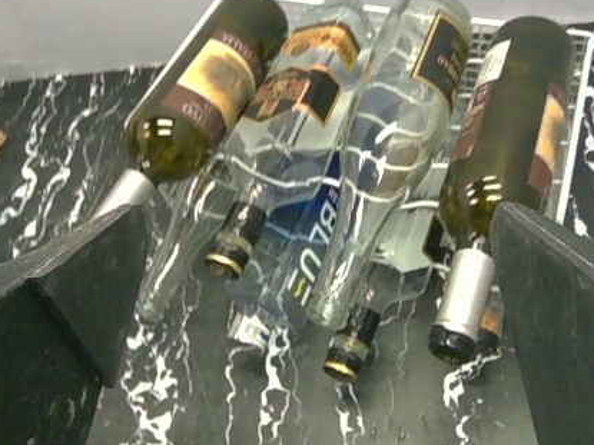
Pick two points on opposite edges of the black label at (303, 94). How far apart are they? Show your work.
True size ≈ 6.8 cm
Opposite edges: (256, 93), (337, 96)
Apparent size = √((337 - 256)² + (96 - 93)²) = 81 px
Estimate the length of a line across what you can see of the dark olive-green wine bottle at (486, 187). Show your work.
True size ≈ 6.9 cm
Opposite edges: (447, 175), (544, 205)
Apparent size = √((544 - 447)² + (205 - 175)²) = 102 px
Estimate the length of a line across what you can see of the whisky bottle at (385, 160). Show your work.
True size ≈ 6.4 cm
Opposite edges: (344, 149), (424, 171)
Apparent size = √((424 - 344)² + (171 - 149)²) = 83 px
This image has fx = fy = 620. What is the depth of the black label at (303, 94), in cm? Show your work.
Depth = focal length · true size / apparent size = 620 · 6.8 / 81 = 52.0 cm
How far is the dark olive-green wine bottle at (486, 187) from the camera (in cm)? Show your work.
Depth = focal length · true size / apparent size = 620 · 6.9 / 102 = 41.9 cm
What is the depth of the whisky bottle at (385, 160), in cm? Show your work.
Depth = focal length · true size / apparent size = 620 · 6.4 / 83 = 47.8 cm
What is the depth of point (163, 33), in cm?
79.8
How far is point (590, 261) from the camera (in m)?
0.10
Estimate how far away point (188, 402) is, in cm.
52.4
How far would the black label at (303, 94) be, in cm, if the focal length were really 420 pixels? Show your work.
Depth = focal length · true size / apparent size = 420 · 6.8 / 81 = 35.3 cm
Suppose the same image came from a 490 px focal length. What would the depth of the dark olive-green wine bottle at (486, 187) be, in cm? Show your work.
Depth = focal length · true size / apparent size = 490 · 6.9 / 102 = 33.1 cm
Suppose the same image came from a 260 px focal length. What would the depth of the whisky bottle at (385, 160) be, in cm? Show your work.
Depth = focal length · true size / apparent size = 260 · 6.4 / 83 = 20.0 cm
